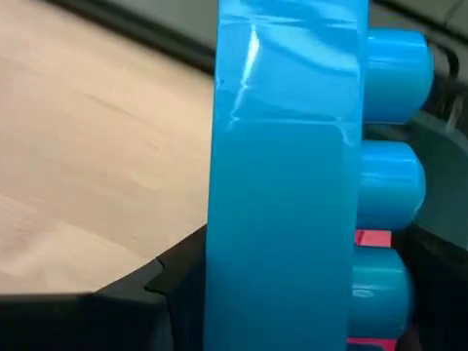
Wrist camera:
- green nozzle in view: 0
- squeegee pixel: Not in view
